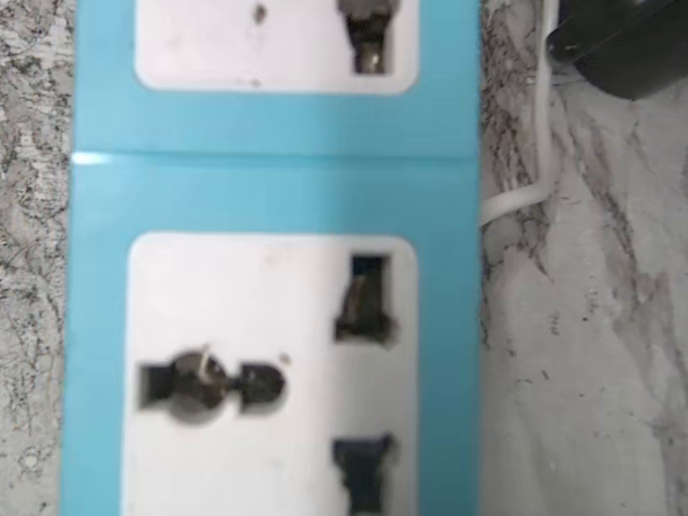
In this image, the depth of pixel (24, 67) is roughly 22.2 cm.
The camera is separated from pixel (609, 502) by 30.3 cm.
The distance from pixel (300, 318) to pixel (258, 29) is 3.2 cm.
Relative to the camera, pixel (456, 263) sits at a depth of 7.2 cm.
